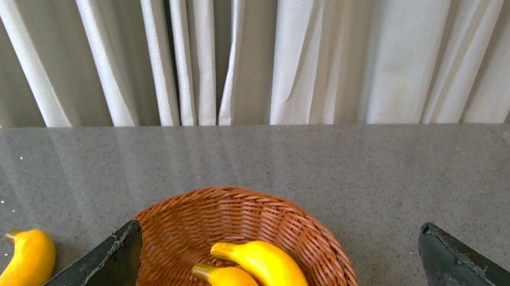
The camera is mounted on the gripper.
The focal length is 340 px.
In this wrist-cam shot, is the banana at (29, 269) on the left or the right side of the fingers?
My answer: left.
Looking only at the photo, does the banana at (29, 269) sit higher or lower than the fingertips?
The banana at (29, 269) is lower in the photo.
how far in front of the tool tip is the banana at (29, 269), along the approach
15.5 centimeters more.
